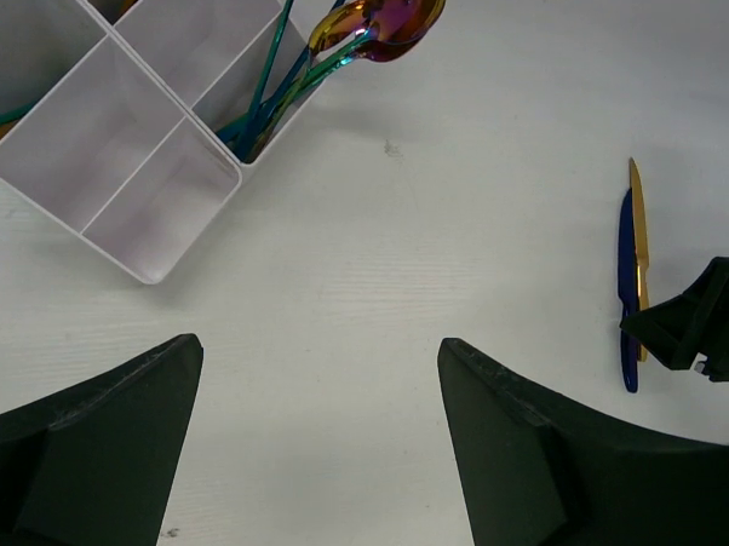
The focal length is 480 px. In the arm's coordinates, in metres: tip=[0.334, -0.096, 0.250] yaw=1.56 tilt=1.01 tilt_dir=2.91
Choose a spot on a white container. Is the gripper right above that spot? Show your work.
White container: pixel (116, 154)
Where the gripper would land: (230, 336)
Offset right in the picture ≈ -0.087 m
Offset up in the picture ≈ 0.132 m
Picture right, in the arm's axes = (cos(yaw), sin(yaw)) = (cos(1.56), sin(1.56)) = (0.011, 1.000)
Picture up, in the arm's axes = (-sin(yaw), cos(yaw)) = (-1.000, 0.011)
Move = offset right · picture right + offset up · picture up = -0.087 · (0.011, 1.000) + 0.132 · (-1.000, 0.011) = (-0.133, -0.086) m
Target = tip + move = (0.334, -0.096) + (-0.133, -0.086) = (0.201, -0.182) m
Distance to move = √((-0.133)² + (-0.086)²) = 0.158 m
Lined up (within 0.02 m)? 0.158 ≥ 0.02, so no
